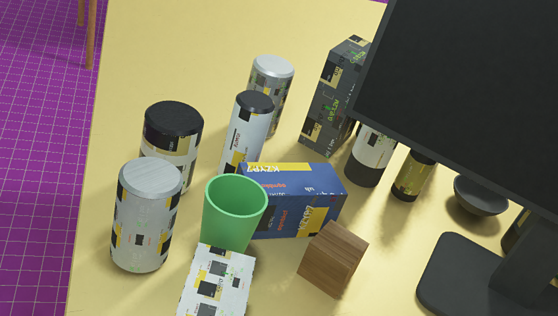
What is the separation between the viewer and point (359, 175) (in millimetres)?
847

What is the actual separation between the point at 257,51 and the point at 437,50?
0.56 m

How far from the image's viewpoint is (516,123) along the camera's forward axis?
0.62 m

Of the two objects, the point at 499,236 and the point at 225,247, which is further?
the point at 499,236

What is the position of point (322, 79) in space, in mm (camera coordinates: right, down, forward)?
(66, -120, 835)

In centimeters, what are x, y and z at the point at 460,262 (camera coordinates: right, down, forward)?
(25.2, 14.5, 76.2)

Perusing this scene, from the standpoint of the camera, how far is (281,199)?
0.67m

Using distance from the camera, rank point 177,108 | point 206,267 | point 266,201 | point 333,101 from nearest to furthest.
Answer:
point 206,267
point 266,201
point 177,108
point 333,101

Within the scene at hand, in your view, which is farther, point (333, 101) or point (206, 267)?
point (333, 101)

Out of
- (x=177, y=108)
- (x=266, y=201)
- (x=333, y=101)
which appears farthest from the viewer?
(x=333, y=101)

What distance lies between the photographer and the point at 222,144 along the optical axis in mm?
848

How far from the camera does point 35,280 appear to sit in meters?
1.43

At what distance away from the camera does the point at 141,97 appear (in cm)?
89.0

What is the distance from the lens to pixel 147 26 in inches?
42.86

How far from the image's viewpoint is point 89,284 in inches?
23.22

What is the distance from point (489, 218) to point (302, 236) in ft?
1.12

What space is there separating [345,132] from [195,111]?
0.967ft

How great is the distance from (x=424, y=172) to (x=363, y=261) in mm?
182

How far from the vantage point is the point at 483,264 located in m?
0.77

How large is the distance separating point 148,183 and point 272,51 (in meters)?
0.65

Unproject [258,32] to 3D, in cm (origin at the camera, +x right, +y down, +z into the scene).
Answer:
(-4.5, -27.4, 120.1)

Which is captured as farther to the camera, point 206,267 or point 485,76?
point 485,76

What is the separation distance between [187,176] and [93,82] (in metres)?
1.64
